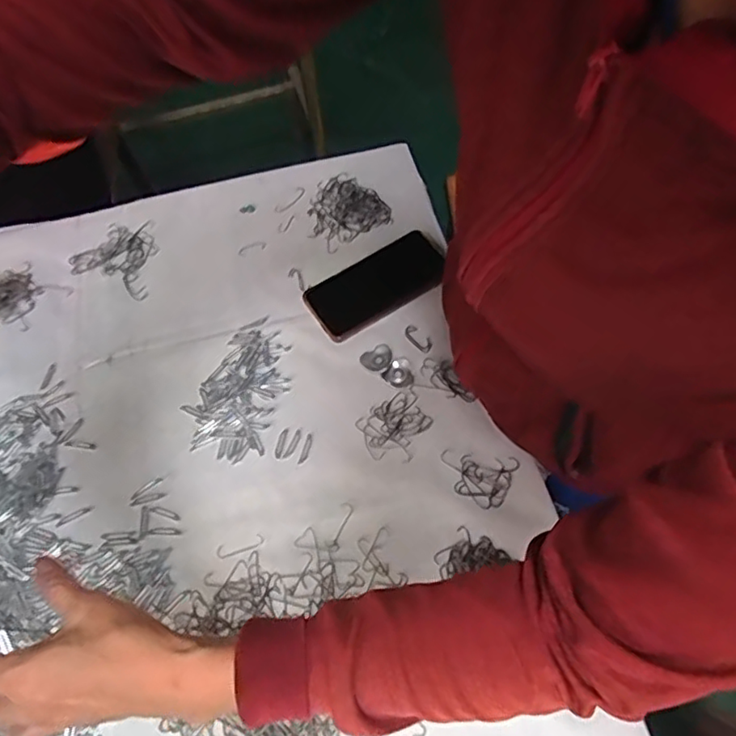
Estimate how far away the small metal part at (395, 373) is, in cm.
62.4
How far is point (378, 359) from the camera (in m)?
0.63
